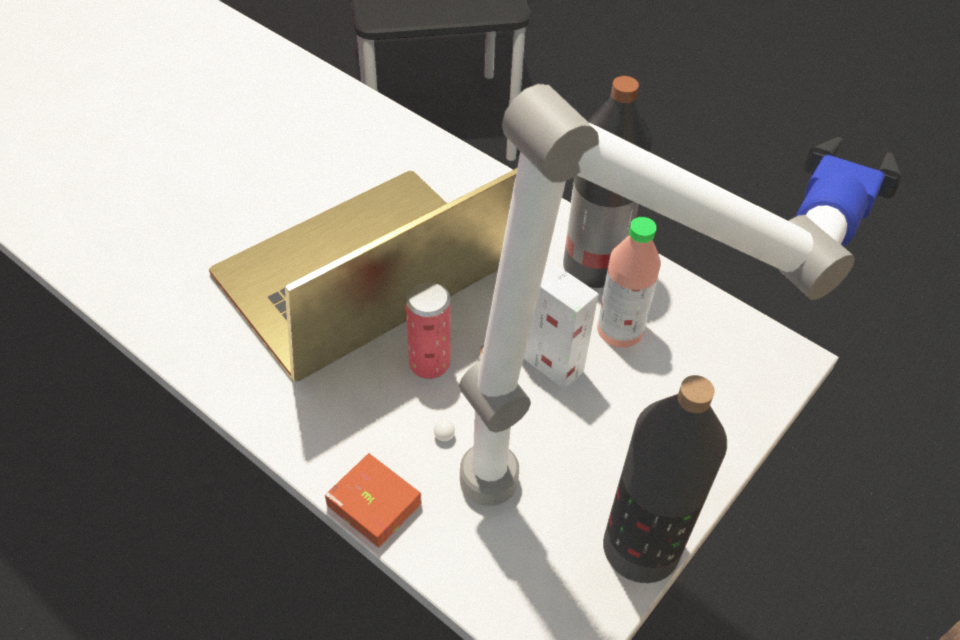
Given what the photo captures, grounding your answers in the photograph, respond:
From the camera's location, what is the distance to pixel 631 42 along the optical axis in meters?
3.086

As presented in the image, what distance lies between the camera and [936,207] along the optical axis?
2.637m

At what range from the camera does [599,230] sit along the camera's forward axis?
4.057 ft

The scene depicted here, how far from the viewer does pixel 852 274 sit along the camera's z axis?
247.0 centimetres

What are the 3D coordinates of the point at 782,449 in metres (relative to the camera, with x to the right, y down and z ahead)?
(0.675, 0.289, 2.131)

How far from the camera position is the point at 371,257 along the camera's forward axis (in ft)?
3.534

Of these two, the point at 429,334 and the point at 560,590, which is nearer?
the point at 560,590

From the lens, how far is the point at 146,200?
1.408 meters

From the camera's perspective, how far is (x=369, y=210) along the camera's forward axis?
1390 mm

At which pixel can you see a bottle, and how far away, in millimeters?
(665, 482), 886 millimeters

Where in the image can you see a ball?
[444,430]

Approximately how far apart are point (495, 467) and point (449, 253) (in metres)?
0.287

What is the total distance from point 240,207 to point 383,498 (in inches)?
21.54

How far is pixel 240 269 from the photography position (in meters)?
1.311

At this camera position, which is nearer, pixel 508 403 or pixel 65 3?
pixel 508 403

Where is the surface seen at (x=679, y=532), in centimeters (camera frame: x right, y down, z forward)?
(20.1, 21.4, 96.3)

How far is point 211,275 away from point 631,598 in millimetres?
698

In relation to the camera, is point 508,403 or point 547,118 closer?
point 547,118

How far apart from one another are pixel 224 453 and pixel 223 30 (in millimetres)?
904
